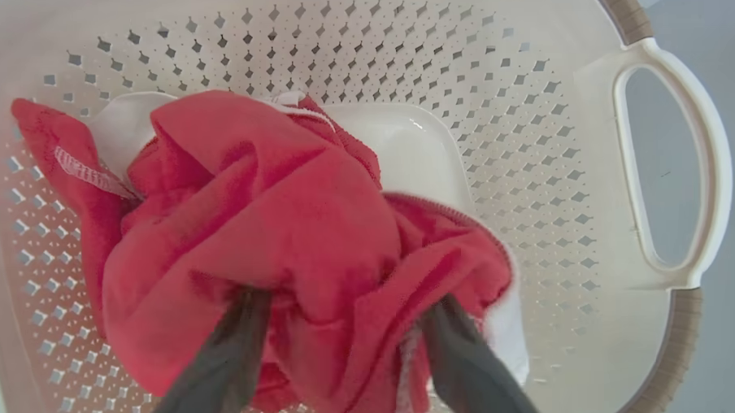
What's the camera's distance to the spot at column 164, row 61 in centimeters? Roughly is fine. Don't use digits.
=> Twenty-one centimetres
Depth to the spot at column 441, row 192, please. In centimeters, please. Roughly is fine. Don't use digits.
=> Thirty-one centimetres
Relative to the camera, is the spot at column 44, row 82 farther off than the spot at column 702, row 60? Yes or no?
=> No
